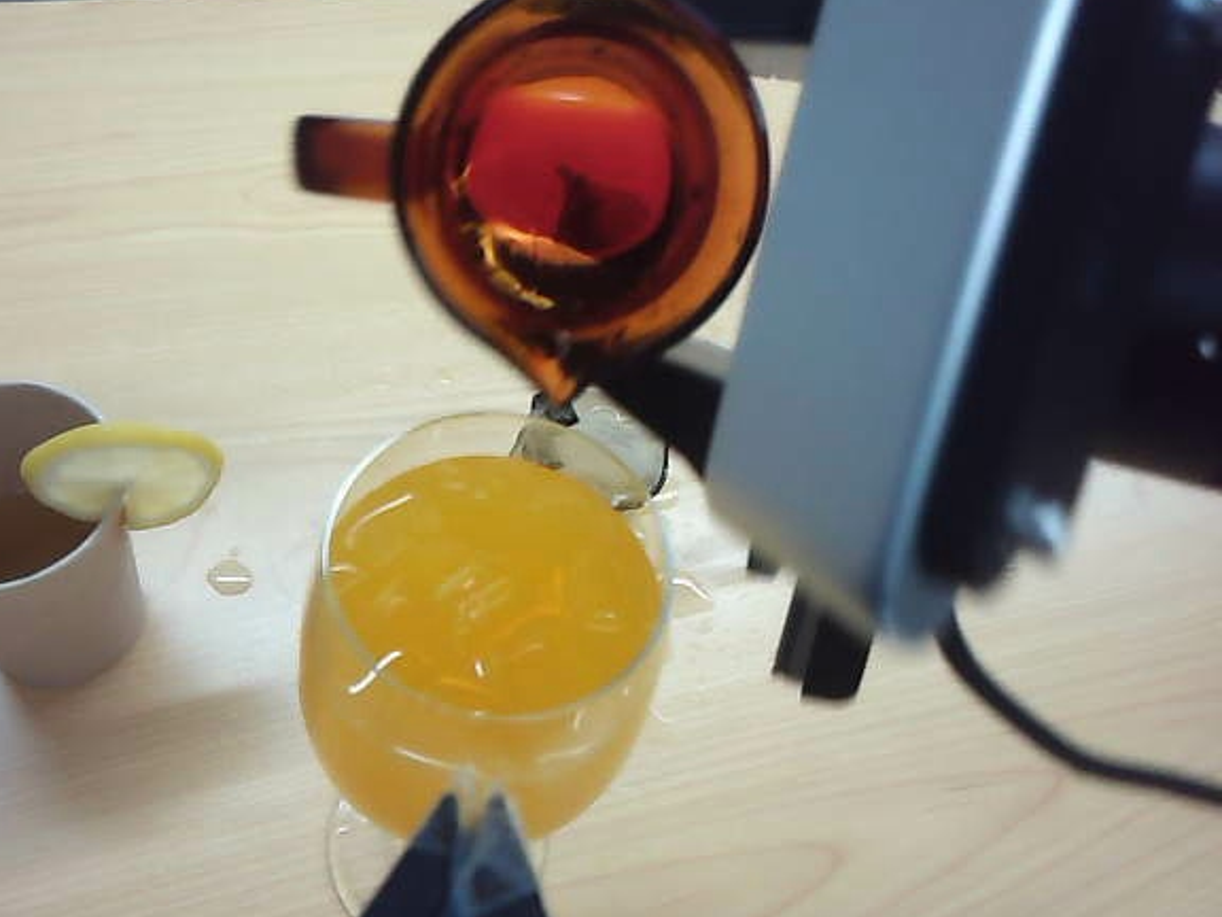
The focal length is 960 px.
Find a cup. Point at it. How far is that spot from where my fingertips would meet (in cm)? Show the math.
Where the fingertips would meet: pixel (467, 836), depth ~ 9.5 cm
Cup: pixel (501, 279), depth ~ 16.1 cm
Forward = object depth - fingertip depth = 16.1 - 9.5 = 6.6 cm
Right of the fingertips ~ -0.1 cm
Down from the fingertips ~ -6.7 cm
Total distance = sqrt(forward**2 + right**2 + down**2) = sqrt(6.6**2 + (-0.1)**2 + (-6.7)**2) = 9.4 cm
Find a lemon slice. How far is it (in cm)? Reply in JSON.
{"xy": [124, 470], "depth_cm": 28.1}
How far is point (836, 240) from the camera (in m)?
0.09
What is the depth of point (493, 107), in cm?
15.7
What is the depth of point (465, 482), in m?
0.20
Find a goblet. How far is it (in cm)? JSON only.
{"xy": [486, 616], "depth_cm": 18.0}
